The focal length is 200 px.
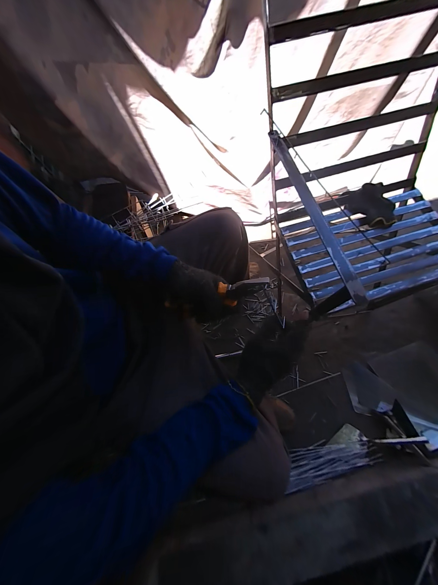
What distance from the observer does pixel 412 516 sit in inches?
24.02

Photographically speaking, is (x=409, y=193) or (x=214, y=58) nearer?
(x=409, y=193)

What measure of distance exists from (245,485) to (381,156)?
30.69 inches

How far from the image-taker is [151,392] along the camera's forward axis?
366mm

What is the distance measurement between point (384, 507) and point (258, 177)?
1.194 metres

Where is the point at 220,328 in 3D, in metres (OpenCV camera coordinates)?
(0.008, 0.154, 0.882)

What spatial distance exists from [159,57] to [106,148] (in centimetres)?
36.4

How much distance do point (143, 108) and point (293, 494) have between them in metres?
1.479

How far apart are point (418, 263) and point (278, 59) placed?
31.60 inches

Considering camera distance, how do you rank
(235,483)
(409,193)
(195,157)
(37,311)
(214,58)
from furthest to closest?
(195,157) > (214,58) > (409,193) > (235,483) > (37,311)

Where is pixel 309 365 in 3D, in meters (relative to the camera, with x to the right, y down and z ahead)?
(0.368, 0.297, 0.831)

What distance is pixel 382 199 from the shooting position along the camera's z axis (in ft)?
1.839

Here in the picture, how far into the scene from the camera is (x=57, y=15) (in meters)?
0.577

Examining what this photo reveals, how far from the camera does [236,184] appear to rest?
895mm

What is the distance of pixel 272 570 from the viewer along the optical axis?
1.914 ft

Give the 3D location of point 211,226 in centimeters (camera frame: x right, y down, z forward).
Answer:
(-1.7, -14.6, 45.0)

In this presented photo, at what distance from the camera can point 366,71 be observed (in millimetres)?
415

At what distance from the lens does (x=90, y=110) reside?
0.749m

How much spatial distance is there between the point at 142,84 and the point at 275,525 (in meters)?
1.539

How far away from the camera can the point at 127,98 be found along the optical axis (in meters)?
0.750

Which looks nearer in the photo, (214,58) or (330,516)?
(330,516)

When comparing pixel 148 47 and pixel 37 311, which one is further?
pixel 148 47

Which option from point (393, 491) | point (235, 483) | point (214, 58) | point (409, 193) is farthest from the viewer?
point (214, 58)
